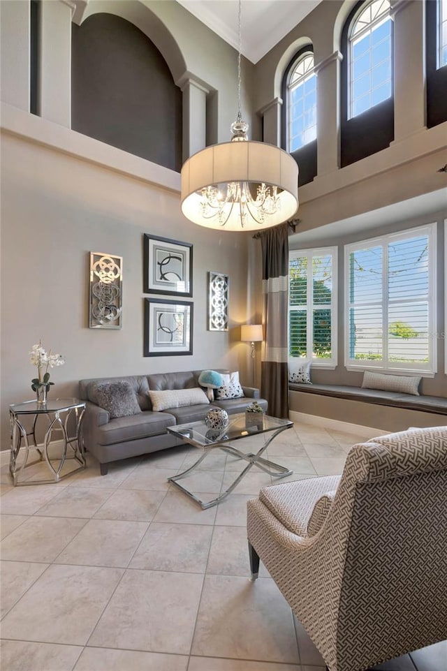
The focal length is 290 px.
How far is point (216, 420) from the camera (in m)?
2.549
